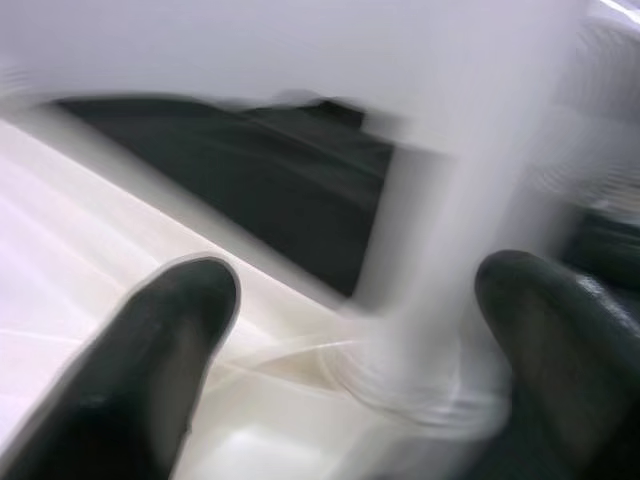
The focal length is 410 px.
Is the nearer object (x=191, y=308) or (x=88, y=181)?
(x=191, y=308)

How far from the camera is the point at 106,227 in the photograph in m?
0.19

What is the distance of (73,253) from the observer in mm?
172

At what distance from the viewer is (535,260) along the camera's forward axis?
0.283 feet

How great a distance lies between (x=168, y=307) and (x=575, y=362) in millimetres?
69

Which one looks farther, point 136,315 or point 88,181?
point 88,181

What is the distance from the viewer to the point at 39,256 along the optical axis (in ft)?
0.55

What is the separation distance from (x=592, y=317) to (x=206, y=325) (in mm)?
69

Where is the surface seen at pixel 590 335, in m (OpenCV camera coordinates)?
(0.043, 0.016, 0.065)

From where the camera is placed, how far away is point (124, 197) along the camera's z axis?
0.21 m

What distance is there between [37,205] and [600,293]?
0.23 meters

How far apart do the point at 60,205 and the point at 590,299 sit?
22.4cm

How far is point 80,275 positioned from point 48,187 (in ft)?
0.28

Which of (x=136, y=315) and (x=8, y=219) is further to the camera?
(x=8, y=219)

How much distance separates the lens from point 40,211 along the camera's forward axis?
7.76 inches

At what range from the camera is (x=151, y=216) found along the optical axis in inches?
7.82

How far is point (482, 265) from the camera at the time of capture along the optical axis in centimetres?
10.2

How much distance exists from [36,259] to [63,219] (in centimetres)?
3.3

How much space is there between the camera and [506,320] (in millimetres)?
88

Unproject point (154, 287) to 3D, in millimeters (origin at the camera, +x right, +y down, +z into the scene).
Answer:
(-32, 9, 75)

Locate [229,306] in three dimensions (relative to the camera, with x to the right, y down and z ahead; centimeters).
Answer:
(-2.3, 1.6, 9.6)
